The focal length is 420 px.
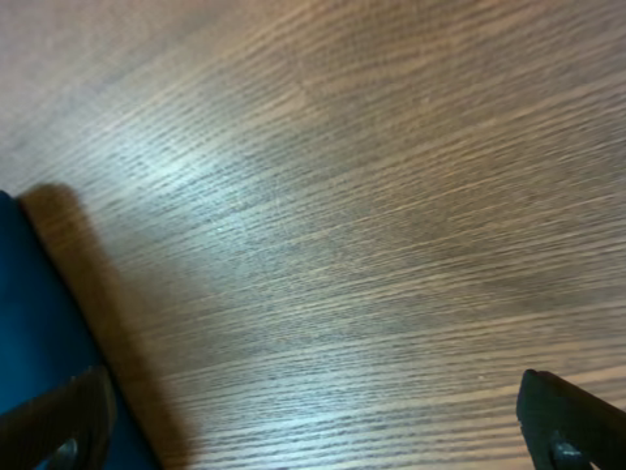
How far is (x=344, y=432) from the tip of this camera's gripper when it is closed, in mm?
106

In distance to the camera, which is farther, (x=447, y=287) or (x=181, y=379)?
(x=181, y=379)

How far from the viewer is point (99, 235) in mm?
210

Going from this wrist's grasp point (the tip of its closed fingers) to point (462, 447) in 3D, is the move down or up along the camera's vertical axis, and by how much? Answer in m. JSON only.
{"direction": "down", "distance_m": 0.051}

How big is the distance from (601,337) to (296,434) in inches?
5.21

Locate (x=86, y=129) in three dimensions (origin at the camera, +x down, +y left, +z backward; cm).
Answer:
(-4.9, 10.4, -19.7)

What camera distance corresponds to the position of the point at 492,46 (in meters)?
0.13

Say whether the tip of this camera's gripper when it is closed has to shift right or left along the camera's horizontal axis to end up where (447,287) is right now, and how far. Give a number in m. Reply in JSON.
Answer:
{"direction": "right", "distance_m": 0.047}

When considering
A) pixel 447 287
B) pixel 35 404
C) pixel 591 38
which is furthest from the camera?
pixel 447 287

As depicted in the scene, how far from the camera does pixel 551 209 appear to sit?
13.6 centimetres

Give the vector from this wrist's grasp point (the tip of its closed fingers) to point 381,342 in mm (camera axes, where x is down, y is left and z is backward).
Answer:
(9, -25, -74)

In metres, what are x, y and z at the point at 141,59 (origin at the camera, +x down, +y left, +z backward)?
(-0.074, 0.072, -0.178)

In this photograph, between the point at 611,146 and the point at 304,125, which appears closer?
the point at 611,146

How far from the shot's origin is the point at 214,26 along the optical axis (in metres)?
0.16

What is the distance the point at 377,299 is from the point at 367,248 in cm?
2.1

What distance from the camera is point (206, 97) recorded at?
6.76 inches

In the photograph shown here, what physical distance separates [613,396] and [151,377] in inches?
8.01

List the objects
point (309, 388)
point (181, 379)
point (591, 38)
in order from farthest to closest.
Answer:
point (181, 379) → point (309, 388) → point (591, 38)

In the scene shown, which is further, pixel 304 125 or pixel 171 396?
pixel 171 396

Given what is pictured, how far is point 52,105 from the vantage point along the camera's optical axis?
201 millimetres

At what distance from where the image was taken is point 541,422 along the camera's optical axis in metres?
0.09

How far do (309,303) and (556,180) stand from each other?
0.10m

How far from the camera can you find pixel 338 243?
6.53 inches

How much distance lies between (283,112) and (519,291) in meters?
0.11

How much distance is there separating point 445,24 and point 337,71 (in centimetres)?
3.9

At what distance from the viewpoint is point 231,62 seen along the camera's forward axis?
0.16 m

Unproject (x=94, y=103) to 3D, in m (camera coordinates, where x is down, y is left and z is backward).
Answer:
(-0.059, 0.098, -0.192)
